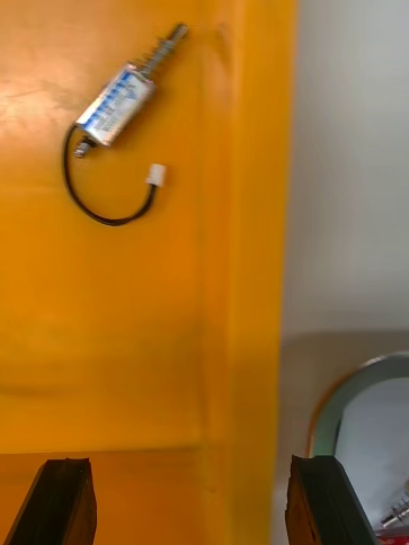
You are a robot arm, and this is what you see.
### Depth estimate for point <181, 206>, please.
18.6 cm

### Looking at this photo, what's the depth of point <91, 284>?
19.5 cm

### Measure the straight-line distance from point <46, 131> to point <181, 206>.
6.2 cm

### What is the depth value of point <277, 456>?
23.6 cm

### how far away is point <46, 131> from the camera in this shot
17.2 cm

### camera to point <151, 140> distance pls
17.6 cm

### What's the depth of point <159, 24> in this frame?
16.2 cm

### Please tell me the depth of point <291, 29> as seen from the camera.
11.5 cm

